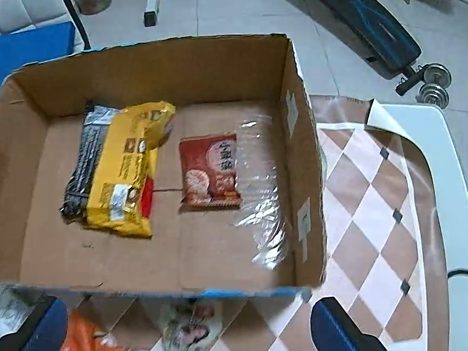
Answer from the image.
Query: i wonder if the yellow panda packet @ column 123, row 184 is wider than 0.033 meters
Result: Yes.
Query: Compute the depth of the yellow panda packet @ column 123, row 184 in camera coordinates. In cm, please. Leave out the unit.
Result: 35.3
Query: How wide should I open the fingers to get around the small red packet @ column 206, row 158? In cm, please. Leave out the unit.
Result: 6.0
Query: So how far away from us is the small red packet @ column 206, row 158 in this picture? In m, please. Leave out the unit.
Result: 0.375
